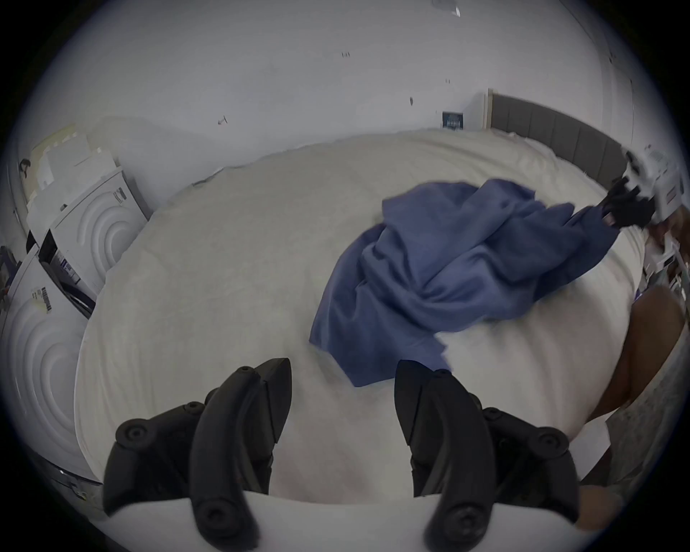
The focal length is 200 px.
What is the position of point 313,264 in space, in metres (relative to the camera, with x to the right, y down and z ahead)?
(-0.040, -0.016, 0.256)

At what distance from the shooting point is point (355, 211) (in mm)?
326

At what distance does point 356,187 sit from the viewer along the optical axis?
38.6cm

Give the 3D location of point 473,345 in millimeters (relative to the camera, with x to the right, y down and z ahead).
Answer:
(120, 64, 159)

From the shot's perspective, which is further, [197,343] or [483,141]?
[483,141]

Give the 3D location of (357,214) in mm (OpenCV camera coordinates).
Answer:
(19, -101, 319)

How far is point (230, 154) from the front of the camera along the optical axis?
2.622ft

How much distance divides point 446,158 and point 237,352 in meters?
0.651

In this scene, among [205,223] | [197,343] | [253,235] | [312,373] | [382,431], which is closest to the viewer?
[382,431]

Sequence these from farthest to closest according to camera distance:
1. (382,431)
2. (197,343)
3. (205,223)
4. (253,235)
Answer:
(205,223), (253,235), (197,343), (382,431)

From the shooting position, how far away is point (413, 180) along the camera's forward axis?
15.12 inches

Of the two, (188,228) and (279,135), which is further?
(279,135)

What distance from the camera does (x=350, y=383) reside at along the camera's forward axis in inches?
6.16

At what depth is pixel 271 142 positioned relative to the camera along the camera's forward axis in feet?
2.697

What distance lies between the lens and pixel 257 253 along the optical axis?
286mm

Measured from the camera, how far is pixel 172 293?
0.261m

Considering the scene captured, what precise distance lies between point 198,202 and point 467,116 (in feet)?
5.127

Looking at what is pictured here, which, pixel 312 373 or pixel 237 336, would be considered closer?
pixel 312 373

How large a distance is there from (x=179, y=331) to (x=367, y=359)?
24.8cm

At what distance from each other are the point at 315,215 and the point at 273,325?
205 mm

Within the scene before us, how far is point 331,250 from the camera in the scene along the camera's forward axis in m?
0.268

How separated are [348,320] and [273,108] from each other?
1055 mm

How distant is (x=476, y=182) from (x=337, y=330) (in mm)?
448
